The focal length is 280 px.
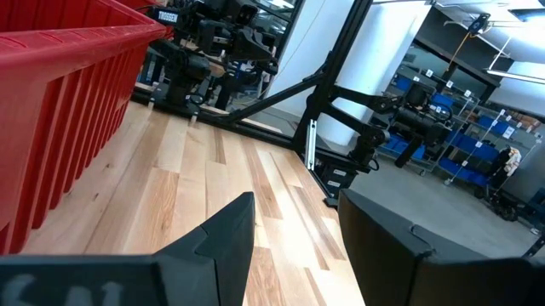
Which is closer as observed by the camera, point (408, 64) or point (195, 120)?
point (195, 120)

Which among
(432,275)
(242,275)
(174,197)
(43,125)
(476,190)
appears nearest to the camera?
(432,275)

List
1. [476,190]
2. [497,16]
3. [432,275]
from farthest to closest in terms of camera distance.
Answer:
[476,190]
[497,16]
[432,275]

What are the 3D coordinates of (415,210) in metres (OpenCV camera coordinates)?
(1.705, 0.666, 3.319)

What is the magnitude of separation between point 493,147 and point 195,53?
6050mm

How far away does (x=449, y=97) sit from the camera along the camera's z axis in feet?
17.174

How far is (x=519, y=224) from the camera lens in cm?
464.0

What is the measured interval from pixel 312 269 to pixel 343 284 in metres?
0.045

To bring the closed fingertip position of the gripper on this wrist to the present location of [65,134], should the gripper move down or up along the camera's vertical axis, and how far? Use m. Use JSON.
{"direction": "up", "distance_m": 0.036}

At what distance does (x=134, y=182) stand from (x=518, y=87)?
657.6 centimetres

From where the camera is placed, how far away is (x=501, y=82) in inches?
202.39

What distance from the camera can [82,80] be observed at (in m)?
0.220

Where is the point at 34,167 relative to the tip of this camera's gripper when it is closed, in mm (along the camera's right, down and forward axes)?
(-183, -11, 87)

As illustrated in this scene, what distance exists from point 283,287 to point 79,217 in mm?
233

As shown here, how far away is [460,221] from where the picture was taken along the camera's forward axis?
359.6 cm

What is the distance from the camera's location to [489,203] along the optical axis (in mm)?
4912

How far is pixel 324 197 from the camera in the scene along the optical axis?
61.5cm

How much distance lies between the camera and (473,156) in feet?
17.003

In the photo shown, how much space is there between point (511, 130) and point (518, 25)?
5.701 feet

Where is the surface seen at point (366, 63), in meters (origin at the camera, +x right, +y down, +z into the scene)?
(1.390, -1.390, 4.136)

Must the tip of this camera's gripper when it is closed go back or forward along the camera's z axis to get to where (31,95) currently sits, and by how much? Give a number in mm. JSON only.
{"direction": "forward", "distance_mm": 39}

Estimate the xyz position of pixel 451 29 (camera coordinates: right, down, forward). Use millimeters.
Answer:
(3323, -2366, 5103)

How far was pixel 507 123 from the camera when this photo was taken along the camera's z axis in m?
4.906

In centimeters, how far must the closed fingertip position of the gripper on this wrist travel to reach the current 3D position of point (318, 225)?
39.5

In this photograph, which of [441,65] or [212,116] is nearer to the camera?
[212,116]

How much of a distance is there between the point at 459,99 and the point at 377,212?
20.760 ft

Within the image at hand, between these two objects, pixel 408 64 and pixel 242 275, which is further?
pixel 408 64
